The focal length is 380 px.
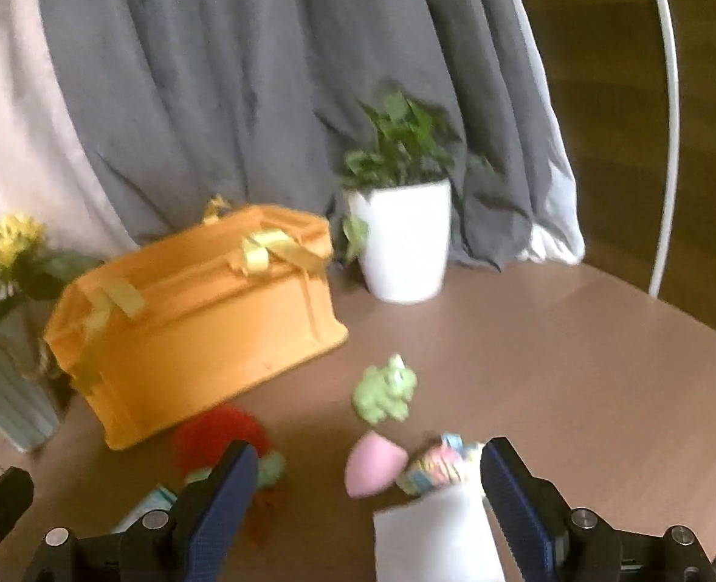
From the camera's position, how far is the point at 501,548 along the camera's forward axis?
18.4 centimetres

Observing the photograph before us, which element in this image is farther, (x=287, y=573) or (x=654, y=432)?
(x=654, y=432)

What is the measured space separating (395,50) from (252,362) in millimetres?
447

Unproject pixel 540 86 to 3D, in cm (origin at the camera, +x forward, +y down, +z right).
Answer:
(47.0, -32.8, 27.4)

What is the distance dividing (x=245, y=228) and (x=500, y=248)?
37.2cm

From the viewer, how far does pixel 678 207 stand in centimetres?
36.2

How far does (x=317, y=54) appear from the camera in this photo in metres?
0.490

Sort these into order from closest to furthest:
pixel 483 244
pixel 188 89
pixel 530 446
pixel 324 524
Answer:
1. pixel 324 524
2. pixel 530 446
3. pixel 188 89
4. pixel 483 244

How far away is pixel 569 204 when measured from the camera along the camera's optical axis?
52.5 cm

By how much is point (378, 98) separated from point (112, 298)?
1.390 feet

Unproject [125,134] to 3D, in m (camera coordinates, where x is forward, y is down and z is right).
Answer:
(0.390, -0.215, -0.300)

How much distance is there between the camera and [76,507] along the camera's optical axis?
9.29 inches

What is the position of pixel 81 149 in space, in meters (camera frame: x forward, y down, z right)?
(0.421, -0.229, -0.411)

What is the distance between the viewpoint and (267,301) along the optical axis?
1.169ft

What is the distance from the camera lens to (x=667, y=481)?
0.190 meters

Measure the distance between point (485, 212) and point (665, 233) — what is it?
0.929 feet

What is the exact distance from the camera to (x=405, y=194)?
1.361 feet

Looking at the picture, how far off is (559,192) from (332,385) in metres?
0.464

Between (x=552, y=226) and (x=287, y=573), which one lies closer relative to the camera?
(x=287, y=573)

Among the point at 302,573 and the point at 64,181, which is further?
the point at 64,181

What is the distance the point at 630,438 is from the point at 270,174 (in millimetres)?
514

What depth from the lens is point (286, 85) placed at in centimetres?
42.8

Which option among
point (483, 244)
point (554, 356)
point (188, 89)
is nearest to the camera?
point (554, 356)
